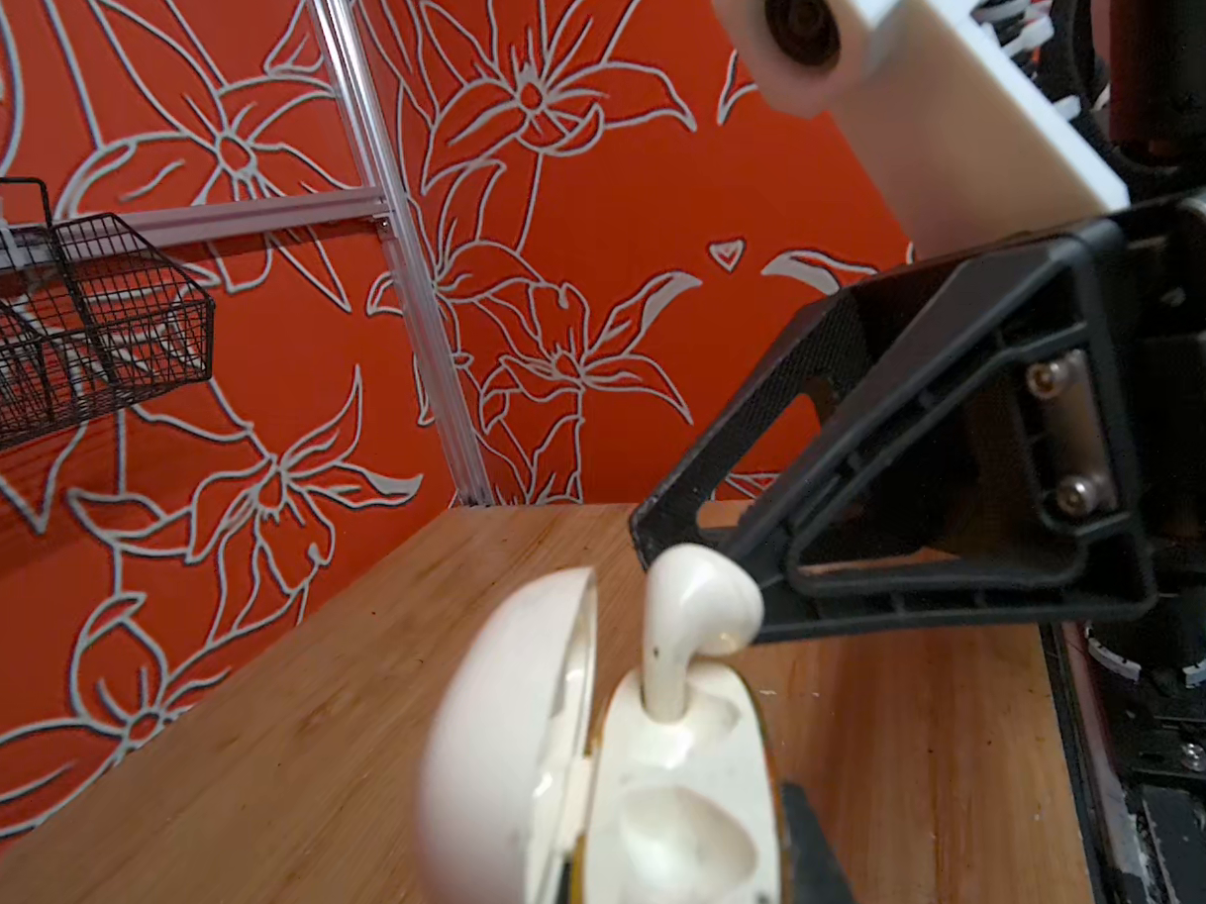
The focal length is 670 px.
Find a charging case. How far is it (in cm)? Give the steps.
Location: (655, 807)
Opposite edges: (417, 820), (776, 787)
Size in the image = sqrt((776 - 417)^2 + (820 - 787)^2) = 361 px
True size ≈ 3.7 cm
Distance = focal length * true size / size in the image = 670 * 3.7 / 361 = 6.9 cm
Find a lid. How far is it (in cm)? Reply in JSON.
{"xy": [504, 766], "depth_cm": 6.5}
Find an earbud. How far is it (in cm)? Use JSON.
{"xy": [682, 618], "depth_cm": 8.6}
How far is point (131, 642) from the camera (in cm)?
58.9
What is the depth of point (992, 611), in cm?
13.5
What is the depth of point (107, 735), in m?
0.566
